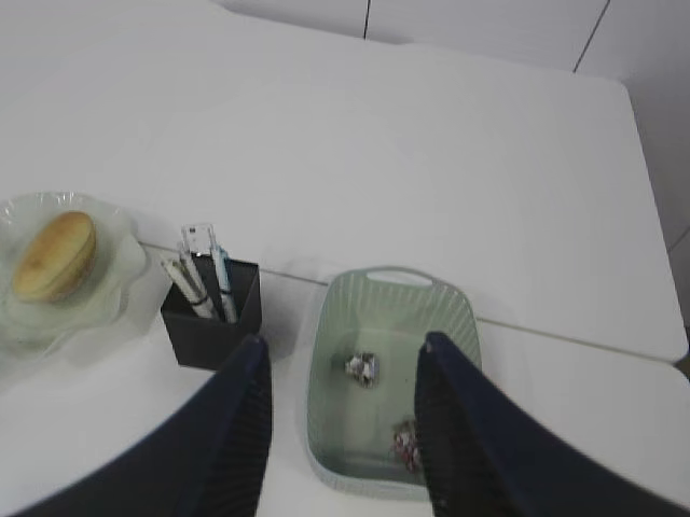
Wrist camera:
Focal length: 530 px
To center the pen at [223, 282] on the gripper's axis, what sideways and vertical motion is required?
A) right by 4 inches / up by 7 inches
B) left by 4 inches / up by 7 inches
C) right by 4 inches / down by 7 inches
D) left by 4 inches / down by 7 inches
D
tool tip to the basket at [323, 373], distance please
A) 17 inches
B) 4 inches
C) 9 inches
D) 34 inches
A
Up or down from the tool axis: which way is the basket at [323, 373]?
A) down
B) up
A
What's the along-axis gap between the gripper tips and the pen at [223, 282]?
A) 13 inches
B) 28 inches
A
